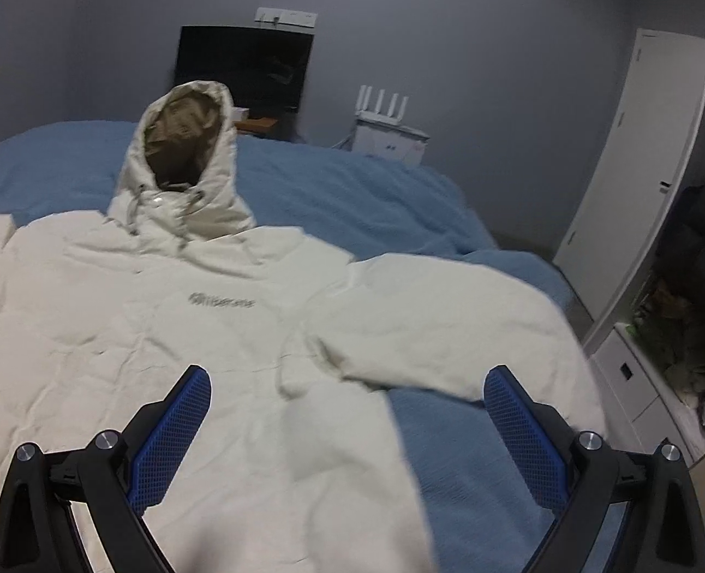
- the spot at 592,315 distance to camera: 5 ft.
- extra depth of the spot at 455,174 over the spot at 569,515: 6 ft.
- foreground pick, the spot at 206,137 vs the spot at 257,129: The spot at 206,137.
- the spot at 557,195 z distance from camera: 6 ft.
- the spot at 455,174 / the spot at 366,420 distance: 6 ft.
